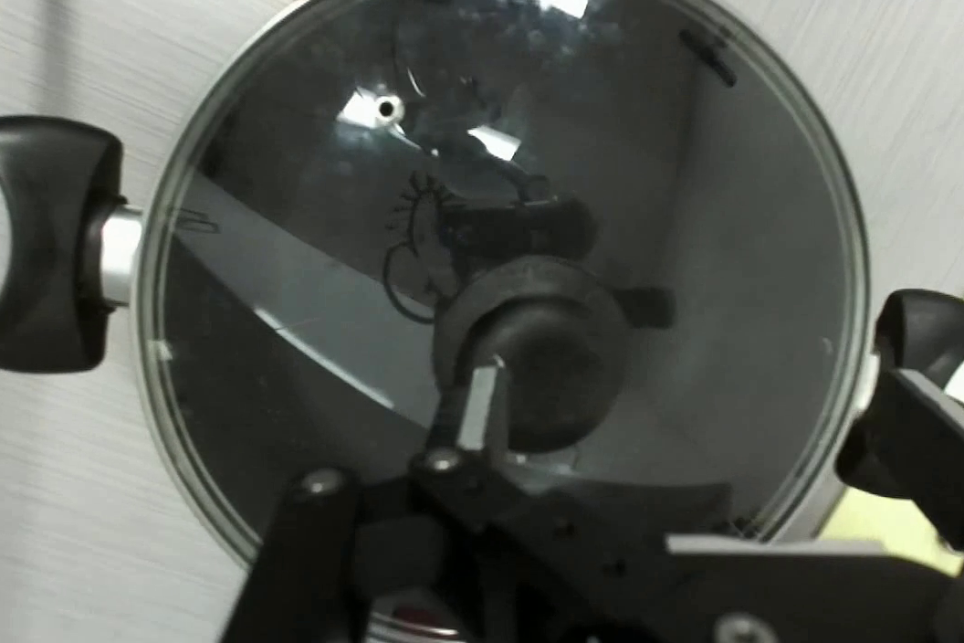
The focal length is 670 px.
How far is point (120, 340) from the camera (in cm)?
31.8
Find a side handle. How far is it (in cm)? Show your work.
Pixel: (44, 240)
Edges: (58, 118), (58, 373)
Apparent size = 373 - 118 = 255 px
Actual size: about 8.4 cm
Distance from the camera = focal length * actual size / apparent size = 670 * 8.4 / 255 = 22.1 cm
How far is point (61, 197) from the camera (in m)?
0.206
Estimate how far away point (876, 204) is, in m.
0.353
